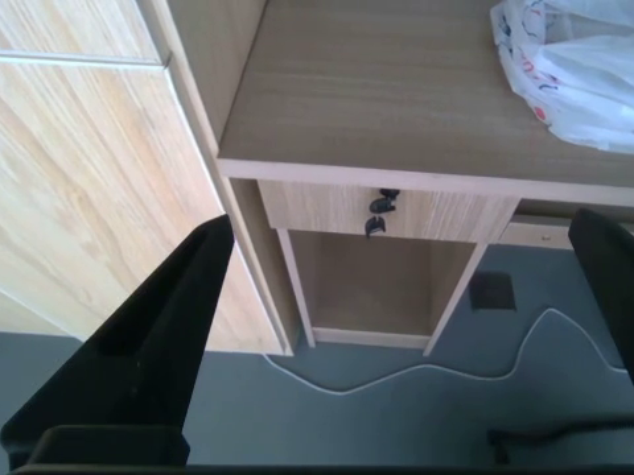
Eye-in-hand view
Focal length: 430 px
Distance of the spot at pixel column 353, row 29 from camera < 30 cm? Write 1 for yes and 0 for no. 0
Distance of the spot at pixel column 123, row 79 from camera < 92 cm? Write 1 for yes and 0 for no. 1
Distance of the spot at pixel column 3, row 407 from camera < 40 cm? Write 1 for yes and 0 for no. 0
